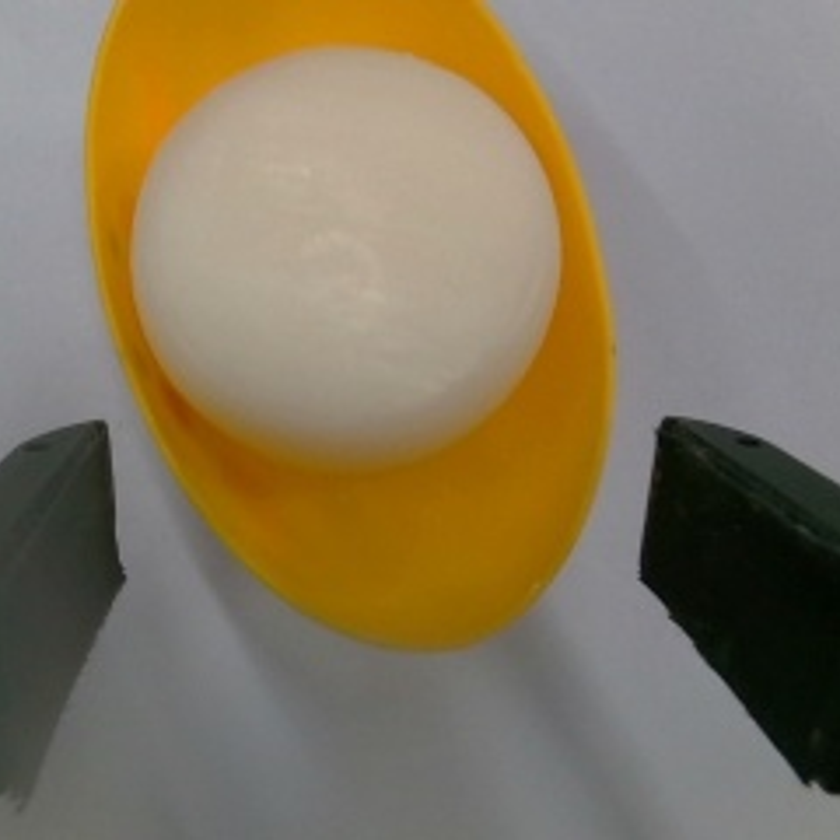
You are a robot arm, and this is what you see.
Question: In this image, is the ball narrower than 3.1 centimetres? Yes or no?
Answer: No

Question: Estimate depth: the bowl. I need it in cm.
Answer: I'd say 11.3 centimetres.

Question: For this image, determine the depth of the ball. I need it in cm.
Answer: Roughly 10.1 centimetres.

